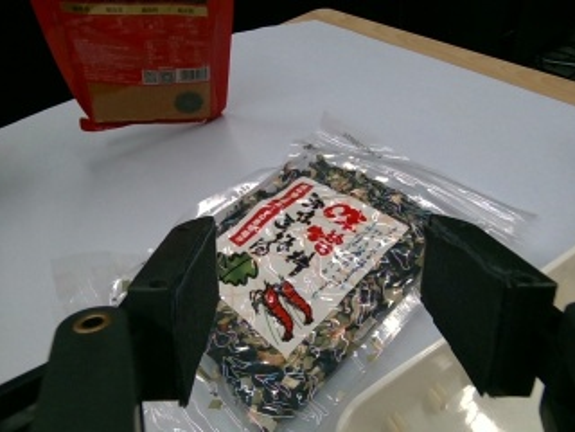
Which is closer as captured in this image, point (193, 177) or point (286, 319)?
point (286, 319)

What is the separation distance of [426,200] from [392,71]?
0.226m

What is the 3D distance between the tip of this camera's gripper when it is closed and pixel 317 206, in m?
0.178

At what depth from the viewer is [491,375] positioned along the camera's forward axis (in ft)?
0.238

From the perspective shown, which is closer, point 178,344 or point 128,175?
point 178,344

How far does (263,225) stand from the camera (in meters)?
0.280

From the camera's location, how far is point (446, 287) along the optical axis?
0.088m

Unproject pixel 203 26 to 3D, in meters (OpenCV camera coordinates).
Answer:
(-0.074, -0.168, 0.345)

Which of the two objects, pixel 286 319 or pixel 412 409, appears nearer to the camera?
pixel 412 409

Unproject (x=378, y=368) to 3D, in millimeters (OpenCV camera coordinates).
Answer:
(48, 80, 204)

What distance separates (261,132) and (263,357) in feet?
0.805

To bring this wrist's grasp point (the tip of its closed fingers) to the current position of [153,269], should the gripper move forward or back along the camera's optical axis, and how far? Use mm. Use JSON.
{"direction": "back", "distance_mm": 37}

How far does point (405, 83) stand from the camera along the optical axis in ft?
1.387

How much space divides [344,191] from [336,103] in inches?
6.18

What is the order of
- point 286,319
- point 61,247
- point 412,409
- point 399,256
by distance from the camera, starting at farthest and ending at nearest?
1. point 61,247
2. point 399,256
3. point 286,319
4. point 412,409

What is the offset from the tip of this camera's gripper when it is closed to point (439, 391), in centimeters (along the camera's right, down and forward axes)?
(6.4, 7.6, 7.4)

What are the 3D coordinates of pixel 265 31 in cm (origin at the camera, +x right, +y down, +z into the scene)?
(-3.4, -27.8, 58.8)

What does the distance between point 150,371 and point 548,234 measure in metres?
0.275

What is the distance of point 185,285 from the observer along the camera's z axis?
0.239 feet

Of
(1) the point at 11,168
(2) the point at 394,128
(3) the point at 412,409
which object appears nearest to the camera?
(3) the point at 412,409

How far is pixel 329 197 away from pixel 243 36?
1.311ft

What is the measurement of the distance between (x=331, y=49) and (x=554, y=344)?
1.663ft

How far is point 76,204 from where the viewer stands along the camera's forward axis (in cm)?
36.3

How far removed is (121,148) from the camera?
1.375 feet

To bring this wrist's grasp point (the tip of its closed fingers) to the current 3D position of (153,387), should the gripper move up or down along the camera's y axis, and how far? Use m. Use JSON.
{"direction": "down", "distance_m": 0.022}

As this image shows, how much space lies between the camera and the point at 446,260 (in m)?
0.088

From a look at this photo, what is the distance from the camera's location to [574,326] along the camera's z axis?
0.062 metres
